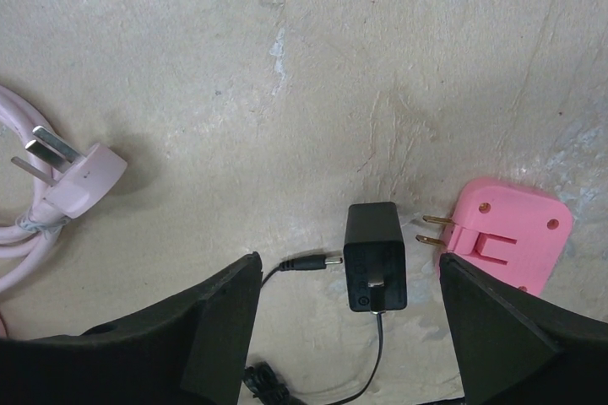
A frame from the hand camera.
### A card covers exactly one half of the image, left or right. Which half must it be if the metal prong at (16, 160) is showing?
Right

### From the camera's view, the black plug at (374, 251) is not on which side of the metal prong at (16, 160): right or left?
Left

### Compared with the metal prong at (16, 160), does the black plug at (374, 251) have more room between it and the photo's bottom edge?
No

